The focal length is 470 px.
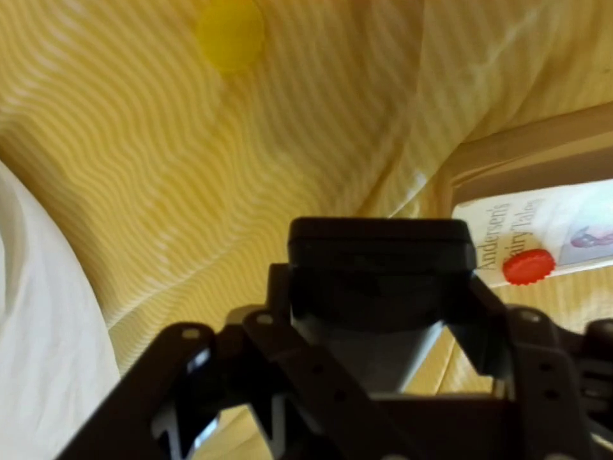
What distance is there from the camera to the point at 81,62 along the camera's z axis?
216mm

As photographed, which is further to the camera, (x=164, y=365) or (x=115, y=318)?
(x=115, y=318)

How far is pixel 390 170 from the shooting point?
245mm

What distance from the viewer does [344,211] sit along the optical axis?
0.273 m

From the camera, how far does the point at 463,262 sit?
149mm

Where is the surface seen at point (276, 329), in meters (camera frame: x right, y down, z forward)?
(-0.008, 0.025, 0.118)

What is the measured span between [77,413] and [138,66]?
0.251m

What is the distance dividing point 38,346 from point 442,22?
0.274 meters

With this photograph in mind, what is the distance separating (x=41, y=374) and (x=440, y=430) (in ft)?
0.898

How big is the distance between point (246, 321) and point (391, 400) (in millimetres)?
43

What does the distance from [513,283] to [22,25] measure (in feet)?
1.031

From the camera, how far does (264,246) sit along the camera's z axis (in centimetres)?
30.2

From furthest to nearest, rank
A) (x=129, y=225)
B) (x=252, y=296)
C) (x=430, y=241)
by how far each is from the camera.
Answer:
1. (x=252, y=296)
2. (x=129, y=225)
3. (x=430, y=241)

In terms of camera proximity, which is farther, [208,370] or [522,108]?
[522,108]

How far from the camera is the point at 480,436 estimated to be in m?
0.086

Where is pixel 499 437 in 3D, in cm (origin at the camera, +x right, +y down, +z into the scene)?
(3.5, 3.8, 8.6)

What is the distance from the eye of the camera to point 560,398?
0.088 meters

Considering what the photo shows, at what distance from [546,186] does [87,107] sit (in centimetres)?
24.0

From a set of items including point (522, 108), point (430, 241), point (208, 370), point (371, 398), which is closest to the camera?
point (371, 398)

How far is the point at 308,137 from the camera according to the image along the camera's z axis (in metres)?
0.243

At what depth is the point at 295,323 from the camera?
160 millimetres

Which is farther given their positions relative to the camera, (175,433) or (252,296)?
(252,296)

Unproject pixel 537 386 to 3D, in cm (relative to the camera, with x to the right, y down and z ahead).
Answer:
(4.4, 3.0, 9.1)
